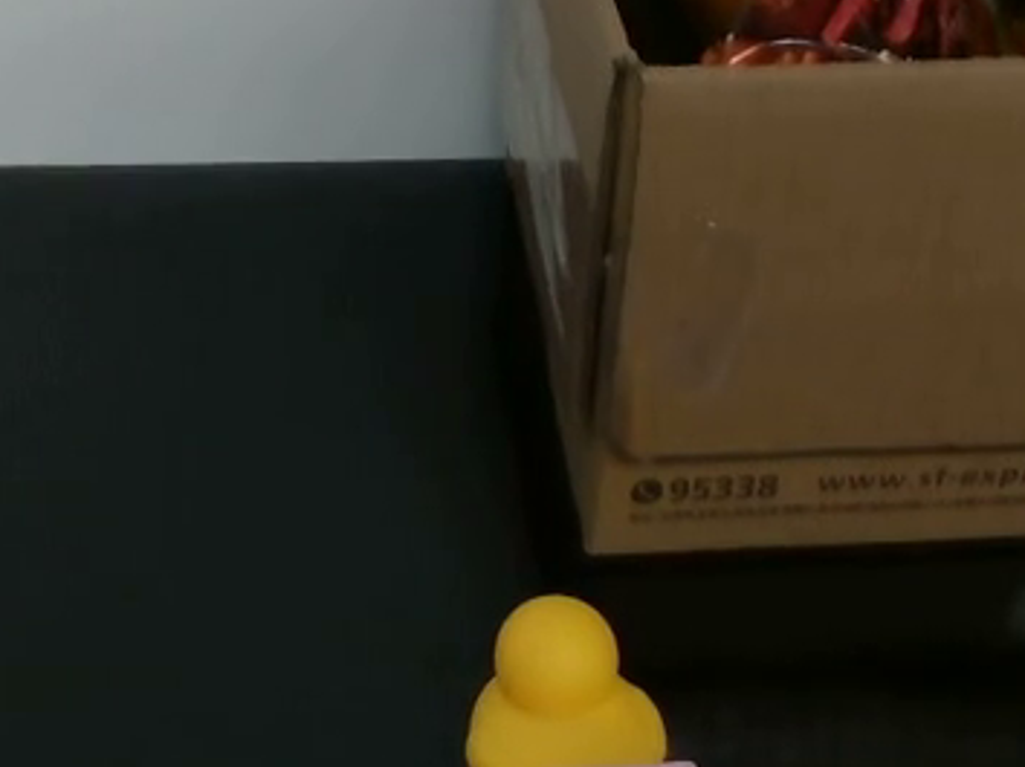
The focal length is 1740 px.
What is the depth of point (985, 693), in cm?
44.6
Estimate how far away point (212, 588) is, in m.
0.47
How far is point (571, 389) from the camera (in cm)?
46.7
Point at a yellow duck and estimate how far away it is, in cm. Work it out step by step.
Pixel: (560, 710)
Edge pixels: (468, 739), (618, 670)
Size in pixels = sqrt((618 - 468)**2 + (739 - 670)**2) = 165 px
Physical size ~ 3.9 cm
Distance = focal length * physical size / size in pixels = 1740 * 3.9 / 165 = 41.1 cm
